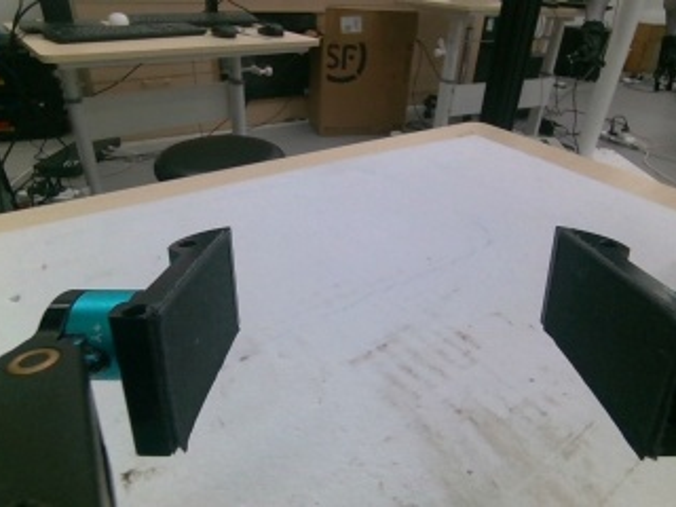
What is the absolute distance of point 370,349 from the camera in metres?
0.254

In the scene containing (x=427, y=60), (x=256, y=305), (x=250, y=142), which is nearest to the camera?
(x=256, y=305)

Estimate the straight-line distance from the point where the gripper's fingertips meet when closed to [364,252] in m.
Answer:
0.225

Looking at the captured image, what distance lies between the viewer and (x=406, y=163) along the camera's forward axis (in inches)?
19.34

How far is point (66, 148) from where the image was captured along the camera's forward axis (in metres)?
2.168

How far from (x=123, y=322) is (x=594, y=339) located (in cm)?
8.6

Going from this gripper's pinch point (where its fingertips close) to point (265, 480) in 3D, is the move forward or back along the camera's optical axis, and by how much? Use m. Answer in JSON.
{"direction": "forward", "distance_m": 0.075}

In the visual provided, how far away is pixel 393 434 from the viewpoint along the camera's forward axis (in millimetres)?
208

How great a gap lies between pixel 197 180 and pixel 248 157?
68.8 cm

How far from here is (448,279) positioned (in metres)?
0.313

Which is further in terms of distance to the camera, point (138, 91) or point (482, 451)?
point (138, 91)

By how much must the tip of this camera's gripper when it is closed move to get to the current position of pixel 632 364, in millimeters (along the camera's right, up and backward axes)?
(38, -12, 36)

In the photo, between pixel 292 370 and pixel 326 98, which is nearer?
pixel 292 370

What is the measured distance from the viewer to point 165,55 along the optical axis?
125.9 centimetres

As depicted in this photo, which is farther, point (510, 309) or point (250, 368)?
point (510, 309)

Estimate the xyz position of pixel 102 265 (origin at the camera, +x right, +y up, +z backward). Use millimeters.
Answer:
(-158, -8, -311)

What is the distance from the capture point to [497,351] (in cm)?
25.5

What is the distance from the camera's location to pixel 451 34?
2.132m

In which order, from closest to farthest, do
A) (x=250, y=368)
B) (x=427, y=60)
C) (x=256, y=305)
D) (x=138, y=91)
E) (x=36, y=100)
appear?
(x=250, y=368) → (x=256, y=305) → (x=138, y=91) → (x=36, y=100) → (x=427, y=60)

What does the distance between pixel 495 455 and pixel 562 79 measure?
3185 mm

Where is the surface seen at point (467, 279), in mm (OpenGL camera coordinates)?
(90, -18, -314)

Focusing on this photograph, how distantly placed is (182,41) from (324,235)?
1.245 metres

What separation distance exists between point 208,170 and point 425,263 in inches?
32.40

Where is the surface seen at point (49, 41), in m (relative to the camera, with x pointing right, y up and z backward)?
(-0.767, 0.566, -1.234)

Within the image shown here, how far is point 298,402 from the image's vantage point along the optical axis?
0.222 m

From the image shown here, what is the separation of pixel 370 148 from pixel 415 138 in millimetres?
72

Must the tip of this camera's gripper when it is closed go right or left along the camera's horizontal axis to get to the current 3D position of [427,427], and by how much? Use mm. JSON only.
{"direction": "right", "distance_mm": 29}
